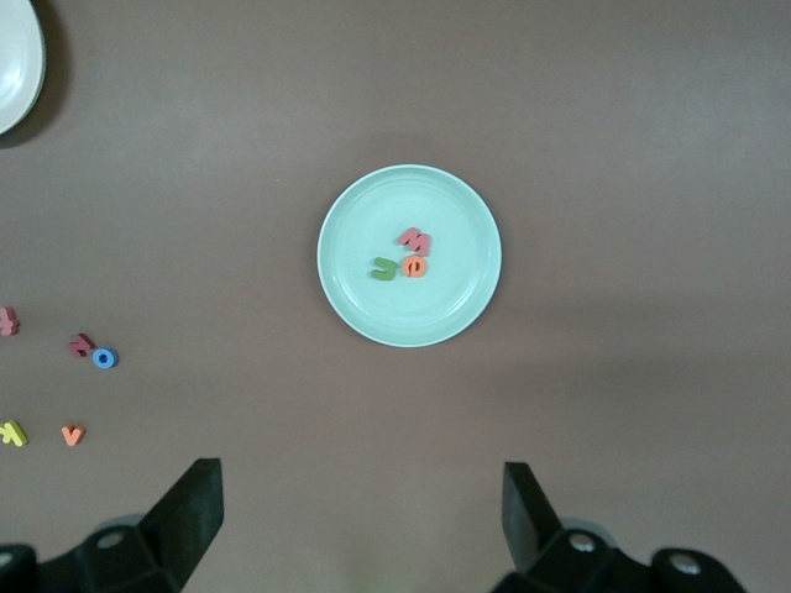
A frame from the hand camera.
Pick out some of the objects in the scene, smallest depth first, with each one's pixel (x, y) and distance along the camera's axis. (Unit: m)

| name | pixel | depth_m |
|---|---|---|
| orange letter | [414, 266] | 0.536 |
| turquoise plate | [360, 255] | 0.537 |
| red letter | [79, 347] | 0.563 |
| blue letter o | [104, 357] | 0.570 |

